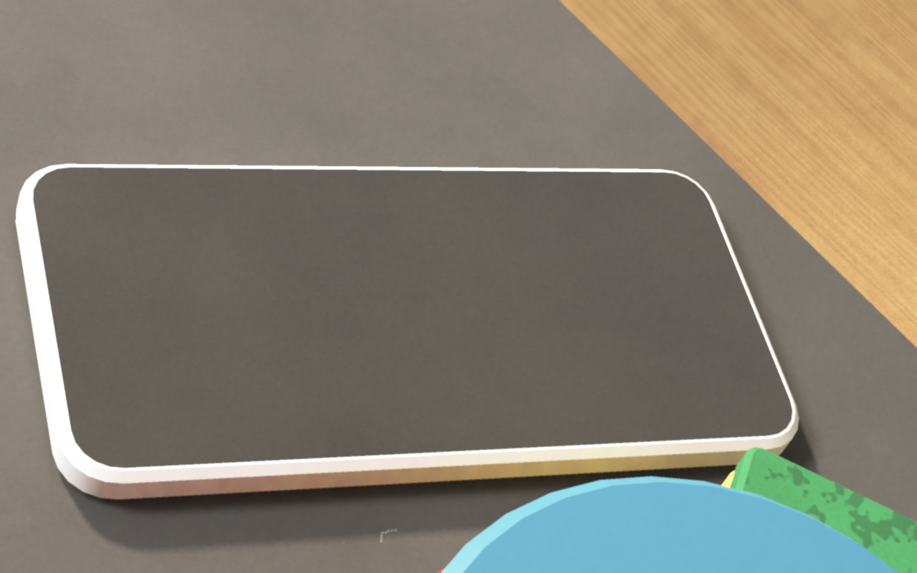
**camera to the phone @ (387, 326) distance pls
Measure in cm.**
36.8

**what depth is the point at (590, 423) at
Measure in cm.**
36.8

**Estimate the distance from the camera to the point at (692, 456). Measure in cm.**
37.5

